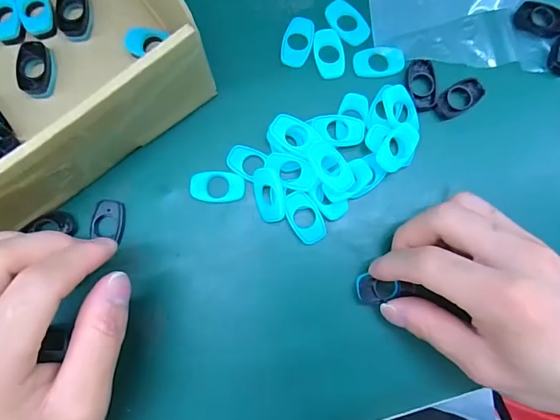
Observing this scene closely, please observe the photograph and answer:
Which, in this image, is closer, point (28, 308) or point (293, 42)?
point (28, 308)

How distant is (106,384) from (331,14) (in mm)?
248

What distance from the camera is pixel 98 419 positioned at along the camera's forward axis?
0.170m

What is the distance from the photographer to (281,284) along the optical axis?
0.246 meters

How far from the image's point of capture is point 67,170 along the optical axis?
0.701 feet

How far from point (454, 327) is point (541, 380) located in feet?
0.130

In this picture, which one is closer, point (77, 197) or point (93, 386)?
point (93, 386)

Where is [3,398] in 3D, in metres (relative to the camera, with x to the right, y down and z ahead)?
(-0.097, 0.066, 0.143)

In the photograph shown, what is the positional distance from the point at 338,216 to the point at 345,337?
7.2 cm

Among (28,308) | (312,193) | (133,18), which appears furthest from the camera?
(133,18)

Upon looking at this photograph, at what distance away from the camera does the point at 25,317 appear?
0.152 meters

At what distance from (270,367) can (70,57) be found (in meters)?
0.231

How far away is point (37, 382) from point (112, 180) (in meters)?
0.124

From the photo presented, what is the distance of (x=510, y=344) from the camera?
0.172m

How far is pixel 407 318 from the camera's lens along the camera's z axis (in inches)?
8.49

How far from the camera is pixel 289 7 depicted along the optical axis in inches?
10.45

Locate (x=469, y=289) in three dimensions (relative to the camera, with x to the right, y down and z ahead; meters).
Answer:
(0.083, 0.035, 0.177)

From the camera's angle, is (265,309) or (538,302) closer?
(538,302)

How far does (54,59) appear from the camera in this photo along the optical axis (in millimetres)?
255

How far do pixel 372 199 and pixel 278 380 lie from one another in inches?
4.83

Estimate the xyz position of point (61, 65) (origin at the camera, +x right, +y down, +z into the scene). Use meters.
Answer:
(-0.139, -0.092, 0.257)

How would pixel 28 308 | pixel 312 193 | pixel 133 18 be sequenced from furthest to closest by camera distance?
pixel 133 18, pixel 312 193, pixel 28 308

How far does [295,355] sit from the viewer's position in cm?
24.2
